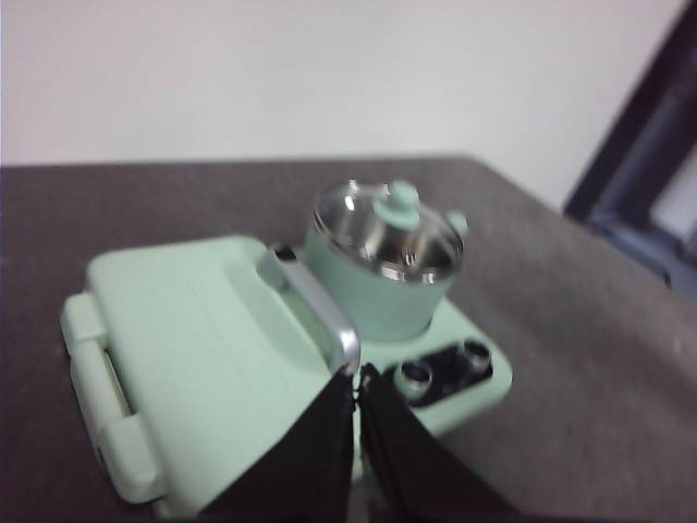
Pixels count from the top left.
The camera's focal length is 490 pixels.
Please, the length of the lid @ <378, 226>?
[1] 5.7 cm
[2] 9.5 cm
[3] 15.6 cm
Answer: 3
